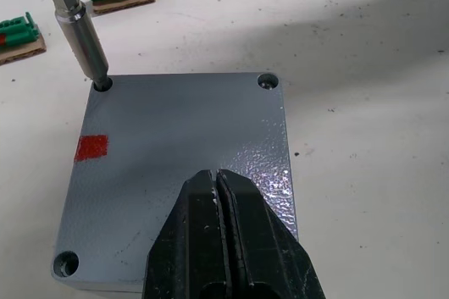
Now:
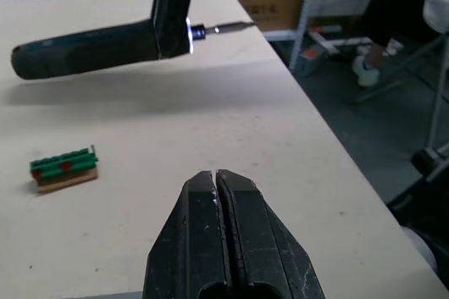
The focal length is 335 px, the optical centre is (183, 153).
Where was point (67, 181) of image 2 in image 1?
[123, 2]
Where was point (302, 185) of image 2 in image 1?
[395, 20]
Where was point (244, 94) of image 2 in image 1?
out of view
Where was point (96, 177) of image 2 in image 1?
[154, 0]
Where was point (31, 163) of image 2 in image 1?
out of view
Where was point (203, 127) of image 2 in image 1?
out of view
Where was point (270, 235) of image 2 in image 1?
on the gripper
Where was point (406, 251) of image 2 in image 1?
out of view
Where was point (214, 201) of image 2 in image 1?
on the gripper
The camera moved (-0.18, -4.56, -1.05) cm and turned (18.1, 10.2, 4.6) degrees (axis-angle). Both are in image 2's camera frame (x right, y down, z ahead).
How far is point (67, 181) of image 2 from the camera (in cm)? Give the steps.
In image 1: (123, 2)
Lens distortion: small
With the camera's turn undone = (123, 2) rotated by (-18.1, -10.2, -4.6) degrees = (59, 120)
Disparity in y = 120 - 181 = -61 px
Pixels from centre = 120 - 153 = -33 px
Depth = (focal length * move down - pixels from centre * move ahead) / disparity = (335 * (-4.56) - (-33) * (-1.05)) / (-61) = (-1527.6 - 34.65) / (-61) = -1562.25 / (-61) = 25.6 cm
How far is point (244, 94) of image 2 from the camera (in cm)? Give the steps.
In image 1: out of view, so can't triangulate
Estimated depth ~ 34.4 cm
